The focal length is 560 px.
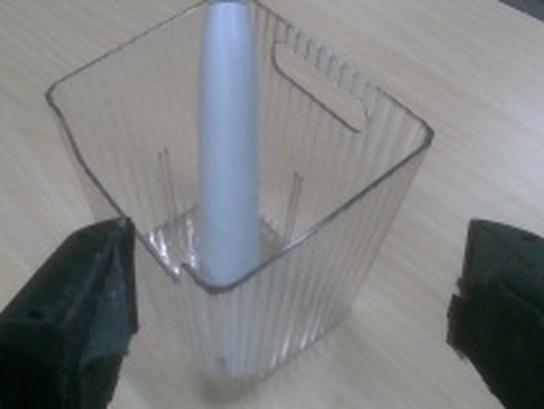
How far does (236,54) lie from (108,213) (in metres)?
0.077

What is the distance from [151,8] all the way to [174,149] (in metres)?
0.203

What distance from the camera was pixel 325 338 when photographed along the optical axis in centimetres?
26.0

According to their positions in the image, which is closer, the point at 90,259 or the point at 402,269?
the point at 90,259

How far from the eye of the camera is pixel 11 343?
0.213 feet

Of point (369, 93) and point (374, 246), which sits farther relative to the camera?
point (374, 246)

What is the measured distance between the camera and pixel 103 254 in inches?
3.29

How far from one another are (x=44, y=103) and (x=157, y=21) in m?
0.111

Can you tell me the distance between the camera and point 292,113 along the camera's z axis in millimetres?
236

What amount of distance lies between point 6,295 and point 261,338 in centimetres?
13.9

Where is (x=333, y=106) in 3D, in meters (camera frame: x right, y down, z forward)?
(0.025, -0.040, 0.231)

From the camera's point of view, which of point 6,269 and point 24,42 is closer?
point 6,269

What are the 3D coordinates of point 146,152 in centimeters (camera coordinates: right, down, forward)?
(-5.7, -2.4, 25.2)

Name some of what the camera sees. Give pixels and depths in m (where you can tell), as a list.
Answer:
- clear ribbed holder (320, 167)
- white toothbrush (226, 129): 0.213 m

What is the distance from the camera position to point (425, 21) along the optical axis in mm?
430

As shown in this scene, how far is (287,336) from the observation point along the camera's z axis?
0.220 metres

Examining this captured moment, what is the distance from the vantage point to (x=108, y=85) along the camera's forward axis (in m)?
0.216

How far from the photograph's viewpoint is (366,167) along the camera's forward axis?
21.5 centimetres
